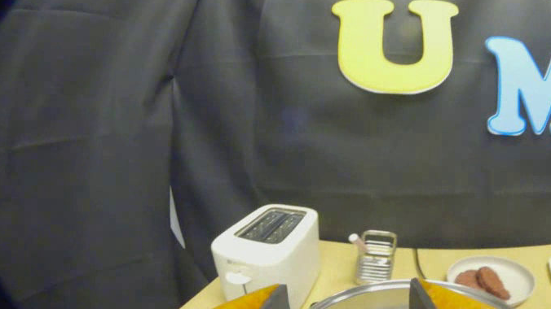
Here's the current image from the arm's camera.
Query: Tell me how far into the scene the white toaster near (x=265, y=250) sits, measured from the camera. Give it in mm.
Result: ~362 millimetres
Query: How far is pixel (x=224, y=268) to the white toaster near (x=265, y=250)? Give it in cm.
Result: ~7.2 centimetres
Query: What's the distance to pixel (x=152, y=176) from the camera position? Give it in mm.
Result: ~729 millimetres
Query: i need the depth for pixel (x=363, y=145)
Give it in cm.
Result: ~64.8 centimetres
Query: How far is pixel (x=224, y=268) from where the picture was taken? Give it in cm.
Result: ~35.3 centimetres
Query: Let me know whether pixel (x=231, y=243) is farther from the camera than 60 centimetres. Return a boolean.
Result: false
